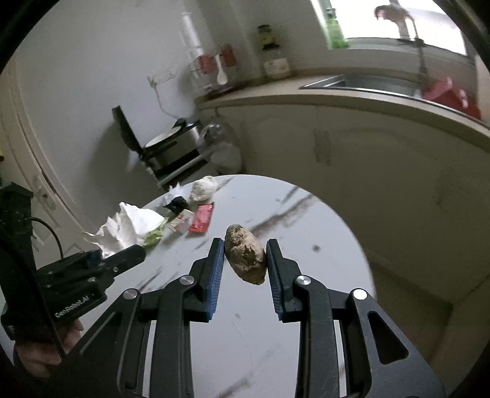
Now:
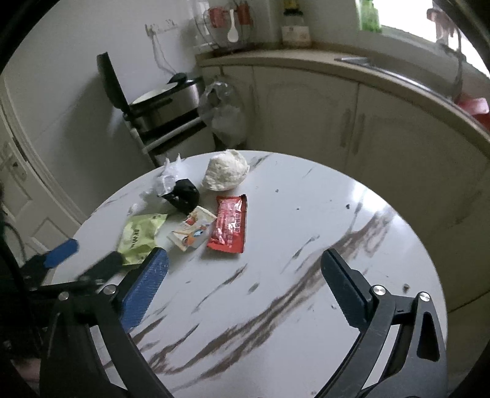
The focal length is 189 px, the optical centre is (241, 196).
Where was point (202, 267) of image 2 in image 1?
[185, 241]
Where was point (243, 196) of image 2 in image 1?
[213, 202]
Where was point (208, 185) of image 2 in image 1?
[192, 198]
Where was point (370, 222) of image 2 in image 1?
[292, 207]
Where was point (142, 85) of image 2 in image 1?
[152, 130]
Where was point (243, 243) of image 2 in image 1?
[208, 227]
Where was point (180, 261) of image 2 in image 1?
[174, 240]
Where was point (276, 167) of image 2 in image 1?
[237, 183]
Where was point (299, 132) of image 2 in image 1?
[283, 156]
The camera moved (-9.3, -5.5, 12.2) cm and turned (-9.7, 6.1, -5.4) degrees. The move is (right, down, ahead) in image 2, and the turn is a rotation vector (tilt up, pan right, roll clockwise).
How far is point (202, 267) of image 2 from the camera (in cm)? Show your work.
Same point in image 1: (185, 241)
Lens distortion: small
With the camera's turn undone = (185, 241) rotated by (9.7, -6.1, 5.4) degrees = (161, 203)
Disparity in y = 203 - 267 = -64 px
Pixels from centre = 203 - 196 = 7 px
Depth = (focal length * move down - pixels from centre * move ahead) / disparity = (189 * (-5.5) - 7 * 12.2) / (-64) = (-1039.5 - 85.4) / (-64) = -1124.9 / (-64) = 17.6 cm
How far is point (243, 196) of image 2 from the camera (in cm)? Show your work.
Same point in image 1: (213, 202)
Lens distortion: small
With the camera's turn undone = (213, 202) rotated by (9.7, -6.1, 5.4) degrees = (193, 166)
Disparity in x = 193 - 243 = -50 px
Pixels from centre = 193 - 241 = -48 px
Depth = (focal length * move right - pixels from centre * move ahead) / disparity = (189 * (-9.3) - (-48) * 12.2) / (-50) = (-1757.7 - (-585.6)) / (-50) = -1172.1 / (-50) = 23.4 cm
